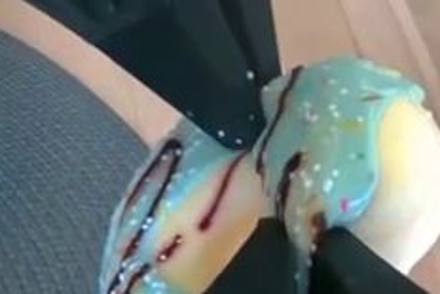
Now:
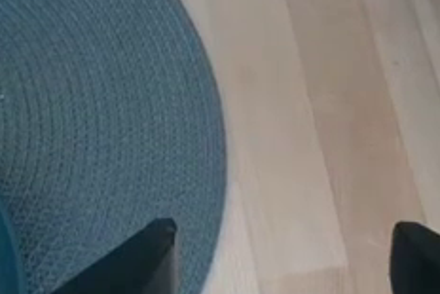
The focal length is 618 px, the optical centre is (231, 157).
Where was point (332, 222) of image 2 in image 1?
out of view
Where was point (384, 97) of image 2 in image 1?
out of view
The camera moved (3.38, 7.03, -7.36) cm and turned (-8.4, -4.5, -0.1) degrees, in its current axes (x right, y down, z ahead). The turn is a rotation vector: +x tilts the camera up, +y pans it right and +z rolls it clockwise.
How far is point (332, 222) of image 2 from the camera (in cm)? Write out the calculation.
In image 1: out of view, so can't triangulate
Depth ≈ 30.6 cm
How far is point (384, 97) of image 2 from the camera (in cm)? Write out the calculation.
In image 1: out of view, so can't triangulate
Depth ≈ 34.1 cm
